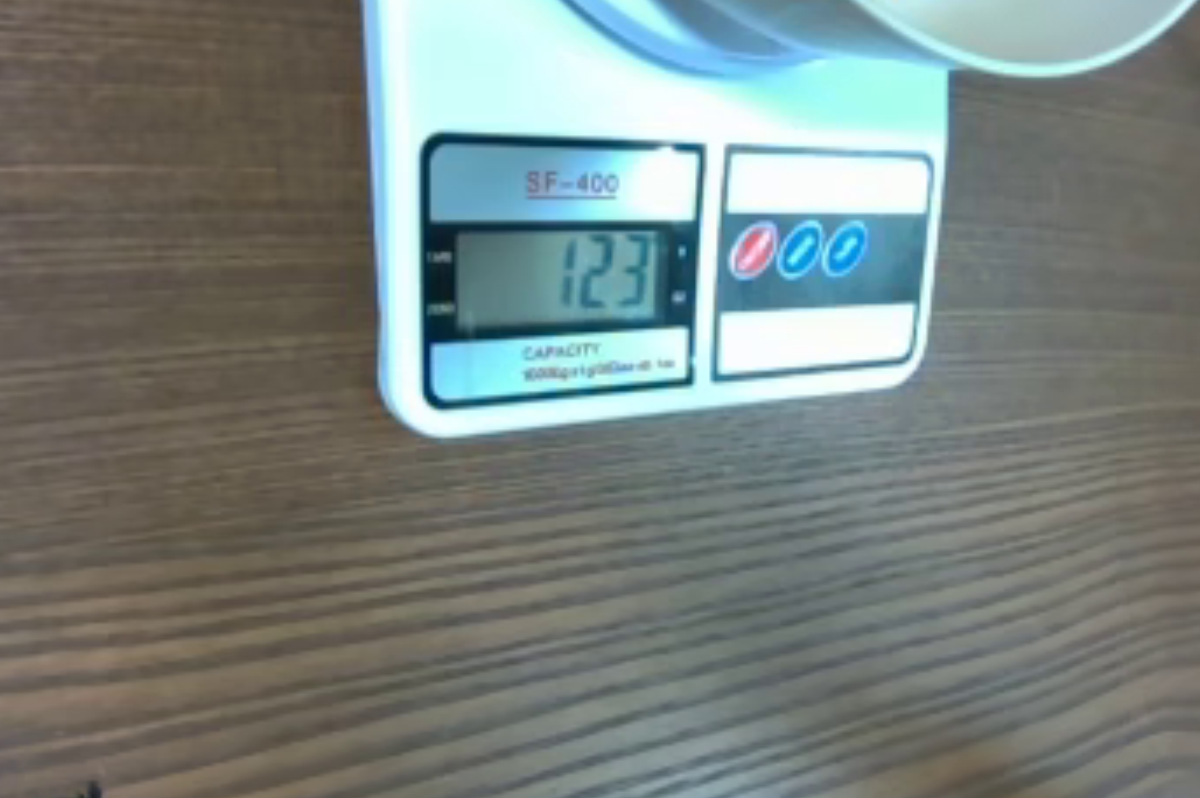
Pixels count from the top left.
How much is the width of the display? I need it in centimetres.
2.0 cm
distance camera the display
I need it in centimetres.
24.1 cm
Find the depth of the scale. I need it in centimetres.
25.1 cm
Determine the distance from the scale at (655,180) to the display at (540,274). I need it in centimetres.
3.5 cm
